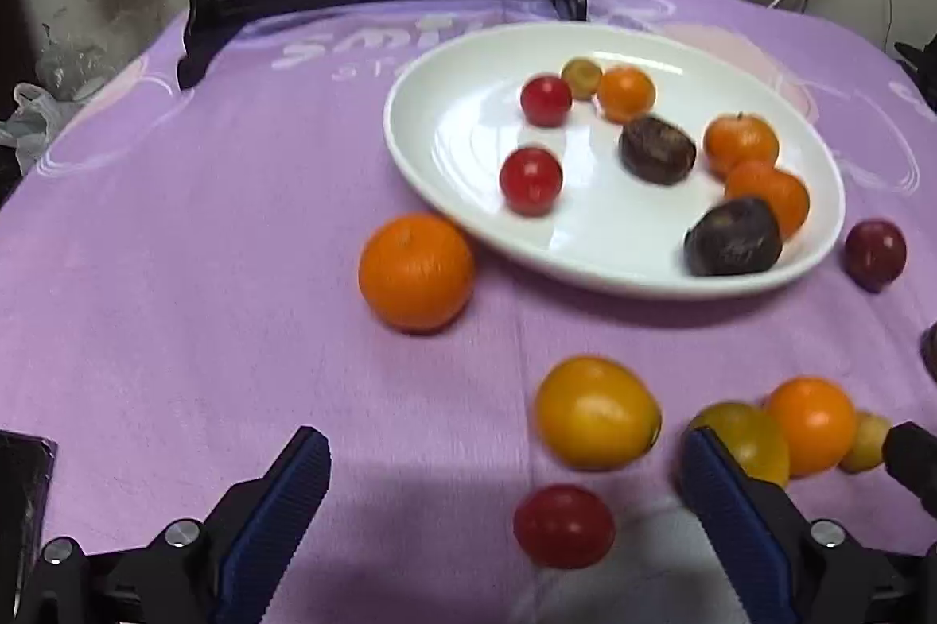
the yellow fruit @ (595, 412) width ... 1.6 inches.
measured depth of the dark red fruit @ (875, 253) ... 8.0 inches.
the white oval plate @ (464, 153) vs the red tomato @ (565, 526) farther ... The white oval plate.
